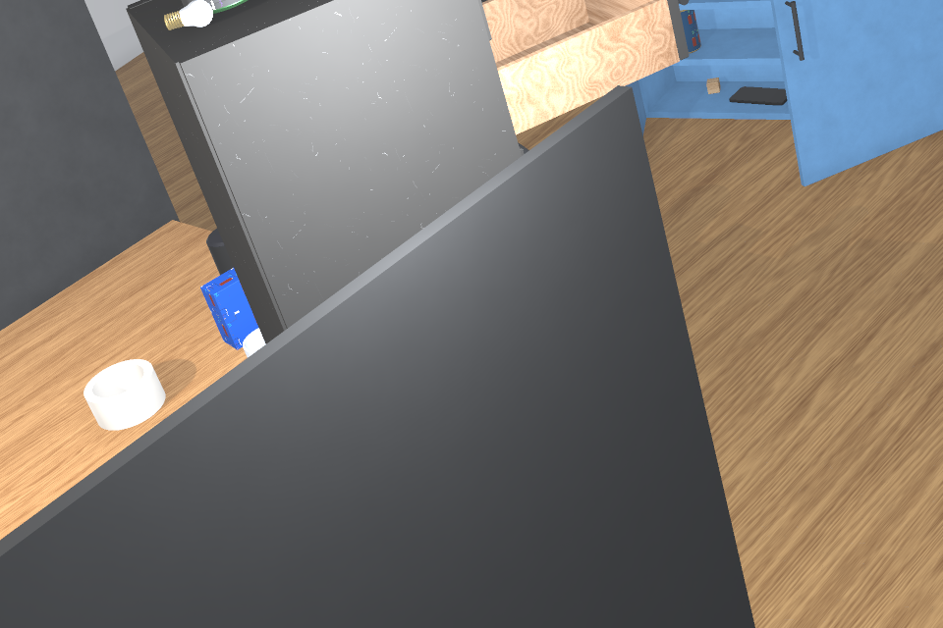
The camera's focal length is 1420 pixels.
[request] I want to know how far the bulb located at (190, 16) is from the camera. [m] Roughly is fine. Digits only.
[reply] 1.4
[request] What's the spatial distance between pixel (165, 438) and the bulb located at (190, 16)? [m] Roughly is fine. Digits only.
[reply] 0.5
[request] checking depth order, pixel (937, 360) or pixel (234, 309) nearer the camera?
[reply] pixel (234, 309)
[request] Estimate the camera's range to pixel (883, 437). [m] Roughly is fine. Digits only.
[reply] 2.5
